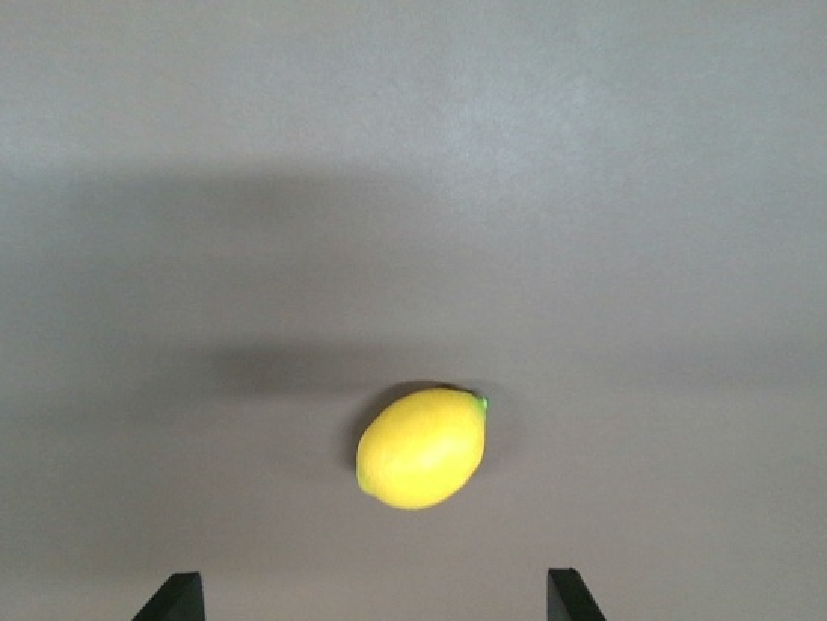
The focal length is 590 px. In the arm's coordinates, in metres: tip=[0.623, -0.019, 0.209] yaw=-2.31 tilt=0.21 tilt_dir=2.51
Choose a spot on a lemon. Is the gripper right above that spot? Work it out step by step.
Lemon: pixel (420, 452)
Spot straight below the gripper: (386, 357)
Error right in the picture: about 0.018 m
Error up in the picture: about -0.042 m
Picture right, in the arm's axes = (cos(yaw), sin(yaw)) = (cos(-2.31), sin(-2.31)) = (-0.674, -0.739)
Picture up, in the arm's axes = (-sin(yaw), cos(yaw)) = (0.739, -0.674)
Move = error right * picture right + error up * picture up = 0.018 * (-0.674, -0.739) + (-0.042) * (0.739, -0.674) = (-0.043, 0.015) m
Target = tip + move = (0.623, -0.019) + (-0.043, 0.015) = (0.580, -0.004) m
Length of the move = sqrt((-0.043)^2 + 0.015^2) = 0.046 m
Lined up (within 0.02 m)? 0.046 >= 0.02, so no
